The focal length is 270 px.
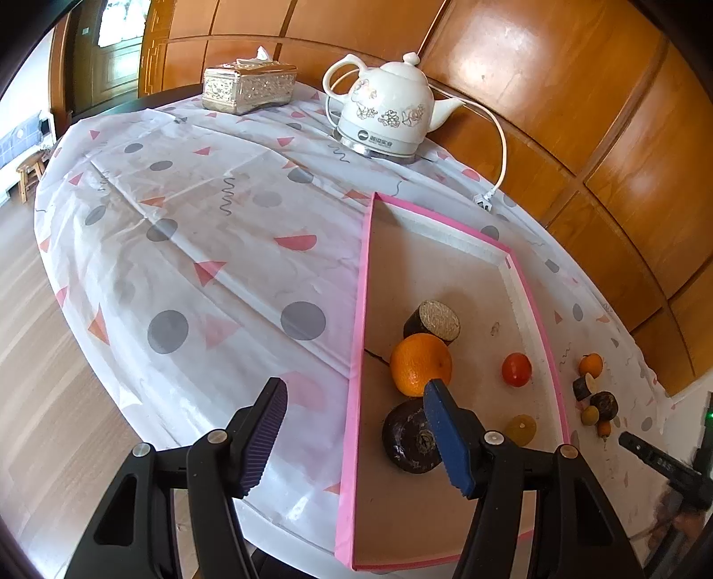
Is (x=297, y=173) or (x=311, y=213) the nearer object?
(x=311, y=213)

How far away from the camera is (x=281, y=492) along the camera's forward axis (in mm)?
122

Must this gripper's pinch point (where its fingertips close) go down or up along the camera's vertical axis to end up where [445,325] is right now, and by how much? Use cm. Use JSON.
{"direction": "up", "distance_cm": 2.5}

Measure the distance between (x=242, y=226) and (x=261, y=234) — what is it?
0.069 feet

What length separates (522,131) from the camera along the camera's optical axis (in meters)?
0.35

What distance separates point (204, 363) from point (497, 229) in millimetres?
377

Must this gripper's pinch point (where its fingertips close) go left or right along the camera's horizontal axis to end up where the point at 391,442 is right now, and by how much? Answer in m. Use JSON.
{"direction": "right", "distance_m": 0.020}

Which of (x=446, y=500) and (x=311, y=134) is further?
(x=311, y=134)

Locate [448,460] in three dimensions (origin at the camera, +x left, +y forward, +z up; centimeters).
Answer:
(-3.1, 7.7, -5.0)

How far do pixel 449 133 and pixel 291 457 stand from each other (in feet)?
1.86

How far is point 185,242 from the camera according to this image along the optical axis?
185mm

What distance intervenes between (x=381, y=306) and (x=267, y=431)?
0.14m

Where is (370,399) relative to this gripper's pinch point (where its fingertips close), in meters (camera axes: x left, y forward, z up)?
(-0.010, 0.032, -0.020)

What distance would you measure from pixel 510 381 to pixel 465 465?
6.40 inches

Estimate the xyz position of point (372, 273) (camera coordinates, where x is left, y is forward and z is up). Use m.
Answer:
(-0.015, 0.225, 0.031)

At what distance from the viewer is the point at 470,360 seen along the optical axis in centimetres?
20.7

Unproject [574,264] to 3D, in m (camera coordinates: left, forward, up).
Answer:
(-0.447, 0.418, 0.094)

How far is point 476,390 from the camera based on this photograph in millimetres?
192

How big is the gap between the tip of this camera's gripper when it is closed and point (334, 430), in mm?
41

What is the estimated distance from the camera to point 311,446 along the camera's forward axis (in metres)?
0.14

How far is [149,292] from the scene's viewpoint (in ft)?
0.50

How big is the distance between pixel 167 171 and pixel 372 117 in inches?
11.56

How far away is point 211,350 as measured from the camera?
0.489 ft

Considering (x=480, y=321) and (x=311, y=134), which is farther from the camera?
(x=311, y=134)

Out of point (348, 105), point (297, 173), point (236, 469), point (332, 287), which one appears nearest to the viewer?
point (236, 469)

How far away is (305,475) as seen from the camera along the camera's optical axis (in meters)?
0.13

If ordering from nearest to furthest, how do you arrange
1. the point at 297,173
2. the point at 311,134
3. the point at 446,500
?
the point at 446,500 < the point at 297,173 < the point at 311,134
